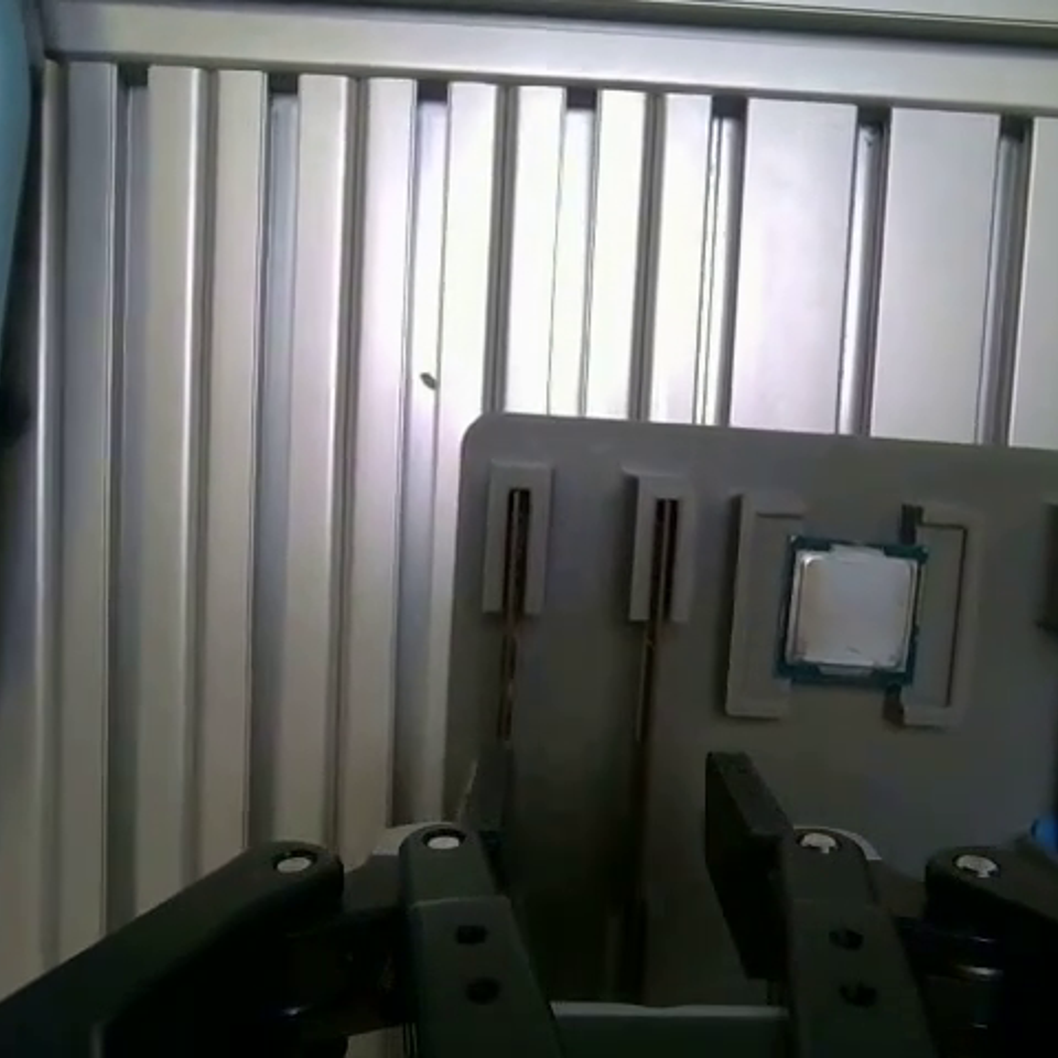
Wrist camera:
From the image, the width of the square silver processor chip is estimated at 33 mm.
